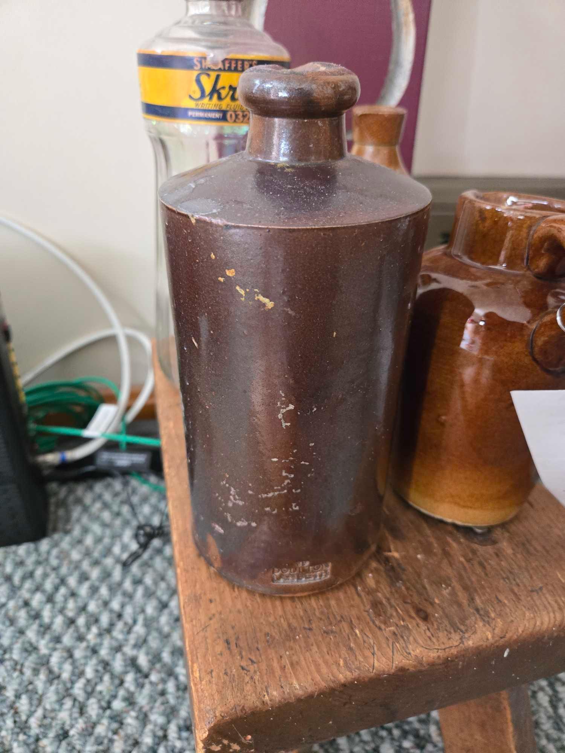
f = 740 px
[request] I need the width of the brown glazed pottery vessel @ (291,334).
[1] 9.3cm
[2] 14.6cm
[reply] 1
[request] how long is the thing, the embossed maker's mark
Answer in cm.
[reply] 2.8cm
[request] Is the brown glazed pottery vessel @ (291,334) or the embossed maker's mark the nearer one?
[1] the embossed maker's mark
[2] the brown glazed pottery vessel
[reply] 2
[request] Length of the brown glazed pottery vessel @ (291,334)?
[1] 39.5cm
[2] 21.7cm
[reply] 2
